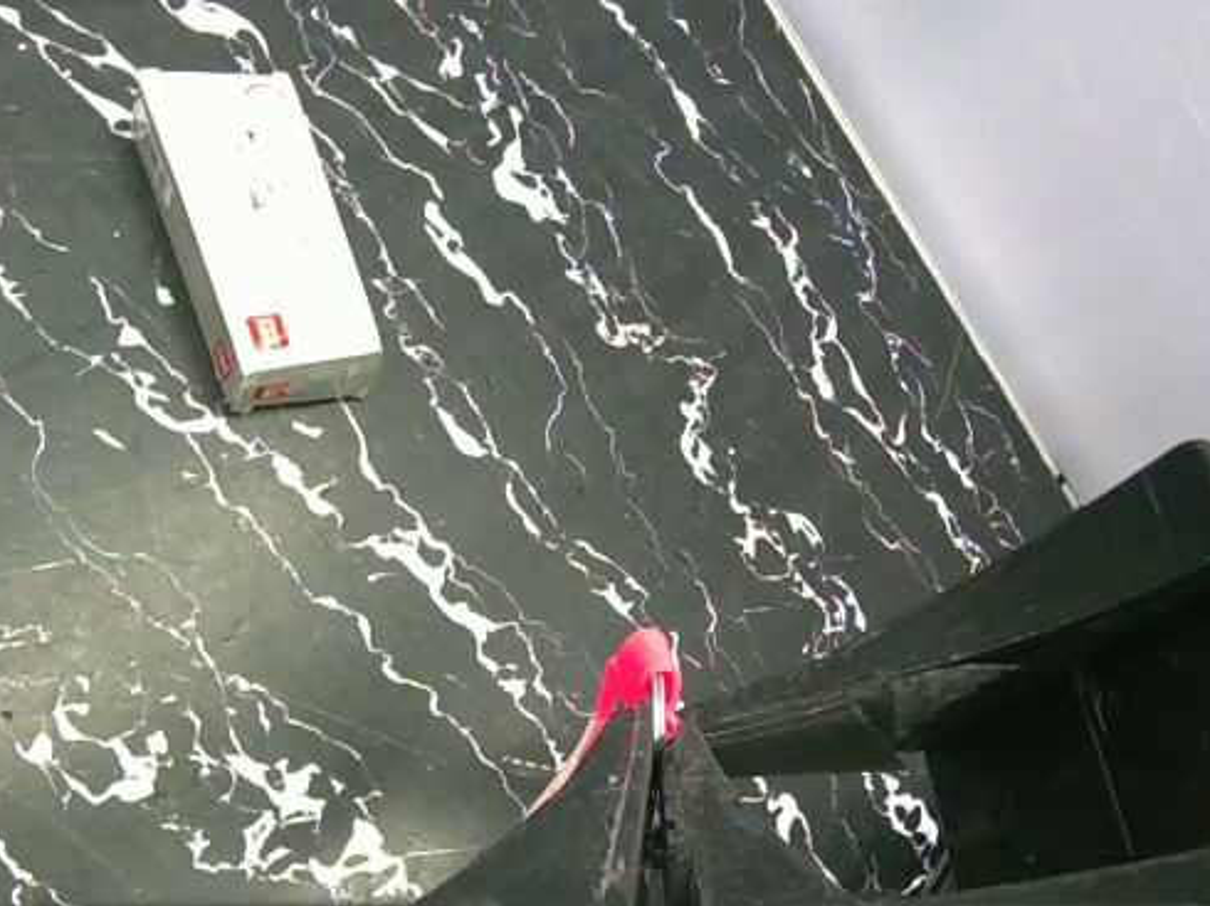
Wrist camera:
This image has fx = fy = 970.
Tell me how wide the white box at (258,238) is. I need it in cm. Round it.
6 cm
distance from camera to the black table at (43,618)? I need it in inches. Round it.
12 in
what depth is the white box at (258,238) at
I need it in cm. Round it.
34 cm
